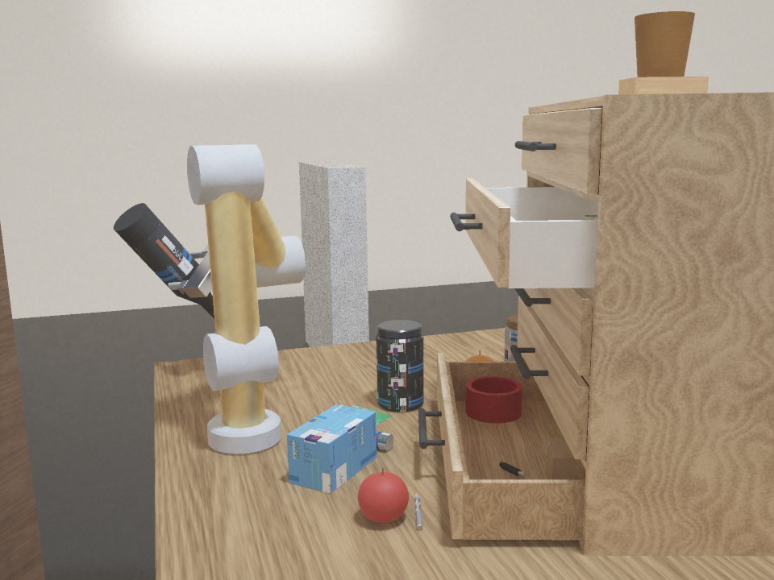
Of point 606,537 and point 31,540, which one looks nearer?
point 606,537

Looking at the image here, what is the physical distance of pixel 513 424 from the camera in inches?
47.32

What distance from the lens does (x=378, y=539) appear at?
897 millimetres

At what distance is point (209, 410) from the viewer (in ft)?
4.321

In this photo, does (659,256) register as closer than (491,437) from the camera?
Yes

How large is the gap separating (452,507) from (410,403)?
43.1 cm

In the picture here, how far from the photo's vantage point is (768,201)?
0.766 m

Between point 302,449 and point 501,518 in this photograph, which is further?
point 302,449

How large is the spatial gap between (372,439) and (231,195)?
1.359 ft

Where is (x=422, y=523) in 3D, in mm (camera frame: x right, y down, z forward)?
(43, 288, 920)

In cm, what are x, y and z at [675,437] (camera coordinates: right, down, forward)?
(31.8, 16.3, 82.4)

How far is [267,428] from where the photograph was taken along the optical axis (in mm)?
1147

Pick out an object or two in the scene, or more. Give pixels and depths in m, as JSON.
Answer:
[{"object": "box", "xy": [331, 448], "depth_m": 1.002}, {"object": "tray", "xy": [663, 85], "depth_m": 0.881}]

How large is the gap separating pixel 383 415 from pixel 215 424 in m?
0.286

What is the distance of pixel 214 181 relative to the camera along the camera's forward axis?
1072 millimetres

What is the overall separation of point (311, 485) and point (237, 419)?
0.188 meters

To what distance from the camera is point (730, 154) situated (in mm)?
757

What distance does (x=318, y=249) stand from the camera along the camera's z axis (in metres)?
3.864
